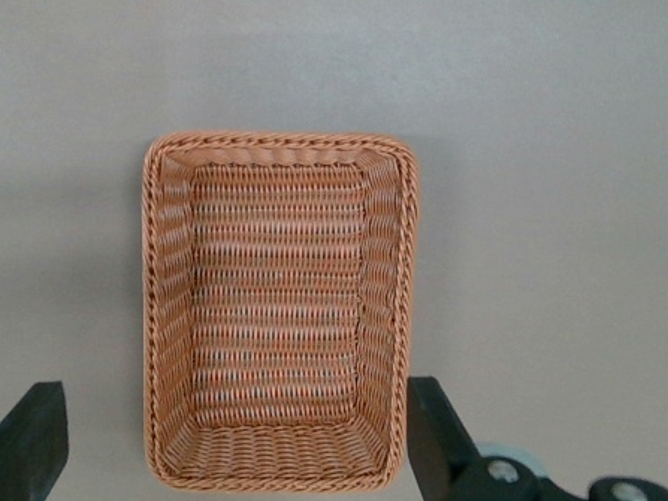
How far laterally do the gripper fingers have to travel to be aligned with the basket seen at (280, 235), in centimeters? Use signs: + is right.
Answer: 1.9
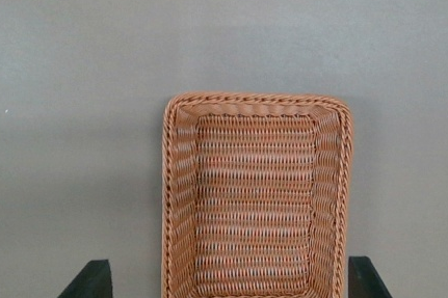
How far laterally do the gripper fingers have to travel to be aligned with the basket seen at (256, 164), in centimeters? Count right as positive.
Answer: 1.3
